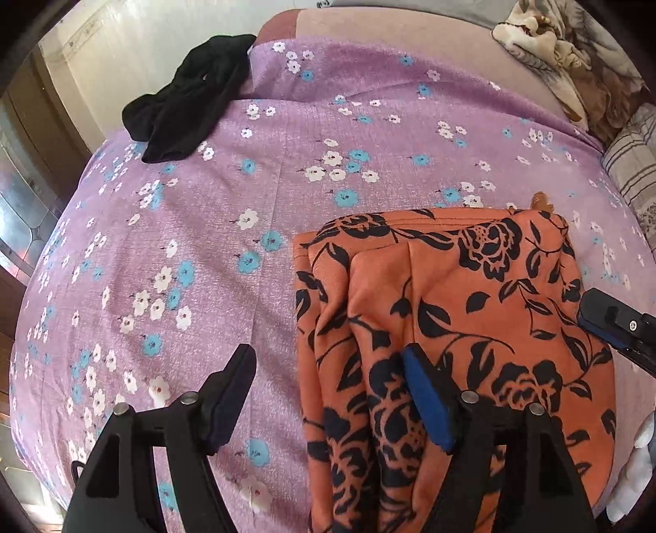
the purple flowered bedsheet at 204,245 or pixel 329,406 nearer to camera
Looks like pixel 329,406.

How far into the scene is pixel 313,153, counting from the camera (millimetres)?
That's 277 millimetres.

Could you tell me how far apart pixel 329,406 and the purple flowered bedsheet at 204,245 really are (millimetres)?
They're about 186 millimetres apart.

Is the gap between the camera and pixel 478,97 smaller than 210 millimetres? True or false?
False

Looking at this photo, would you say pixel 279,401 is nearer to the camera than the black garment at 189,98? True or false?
True

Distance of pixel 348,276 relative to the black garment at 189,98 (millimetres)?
That's roughly 438 millimetres.

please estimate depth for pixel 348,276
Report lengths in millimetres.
About 140 millimetres.

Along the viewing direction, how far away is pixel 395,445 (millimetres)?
Close to 93 millimetres.

